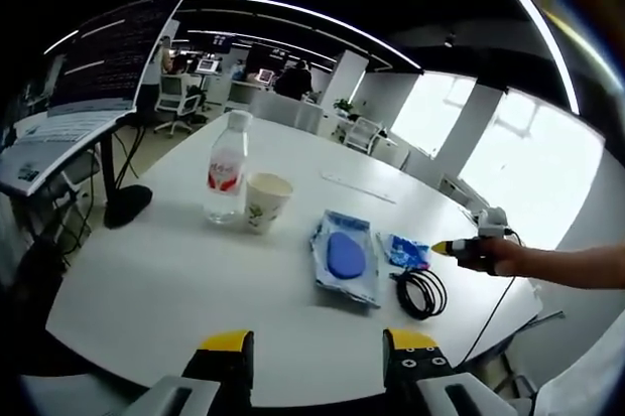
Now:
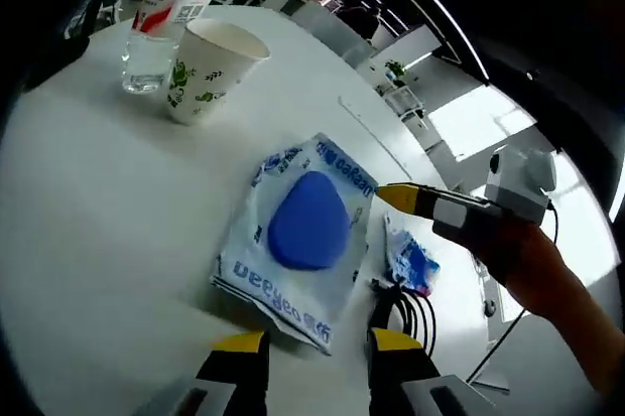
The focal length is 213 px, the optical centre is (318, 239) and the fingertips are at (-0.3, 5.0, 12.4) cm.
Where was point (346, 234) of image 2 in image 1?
[364, 255]
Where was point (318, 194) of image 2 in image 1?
[341, 243]
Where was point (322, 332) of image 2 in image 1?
[371, 300]
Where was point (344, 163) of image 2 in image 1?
[346, 221]
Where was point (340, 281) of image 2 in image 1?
[370, 277]
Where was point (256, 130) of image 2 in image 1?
[291, 221]
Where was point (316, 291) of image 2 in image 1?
[361, 284]
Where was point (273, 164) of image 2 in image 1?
[314, 238]
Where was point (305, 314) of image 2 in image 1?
[361, 293]
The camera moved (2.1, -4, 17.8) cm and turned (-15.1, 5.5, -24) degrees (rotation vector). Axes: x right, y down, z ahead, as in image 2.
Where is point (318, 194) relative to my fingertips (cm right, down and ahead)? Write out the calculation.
Same point in image 1: (341, 243)
Lens distortion: too large to triangulate
Depth by eye ≈ 20.4 cm
Right of the camera = (x - centre x) × depth / focal length = (318 - 318) × 20.4 / 213 = 0.0 cm
Down from the camera = (y - centre y) × depth / focal length = (194 - 239) × 20.4 / 213 = -4.3 cm
Offset = (right, down, depth) - fingertips = (0.0, -4.3, 20.4) - (-0.3, 5.0, 12.4) = (0.3, -9.3, 8.0) cm
Would the fingertips close on that exact spot? no
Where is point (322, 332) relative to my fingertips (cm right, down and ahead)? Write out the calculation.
Same point in image 1: (371, 300)
Lens distortion: small
With the camera's turn undone = (371, 300) rotated by (15.1, -5.5, 24) degrees = (332, 254)
Parallax in y = 254 - 332 = -78 px
Pixels from centre = 254 - 239 = 15 px
Depth = (focal length × move down - pixels from centre × move ahead) / parallax = (213 × (-4) - 15 × 17.8) / (-78) = (-852 - 267) / (-78) = -1119 / (-78) = 14.3 cm
Right of the camera ≈ 0.2 cm
Down from the camera ≈ 6.8 cm
Offset = (right, down, depth) - fingertips = (0.2, 6.8, 14.3) - (-0.3, 5.0, 12.4) = (0.5, 1.8, 1.9) cm
Would the fingertips close on that exact spot? no
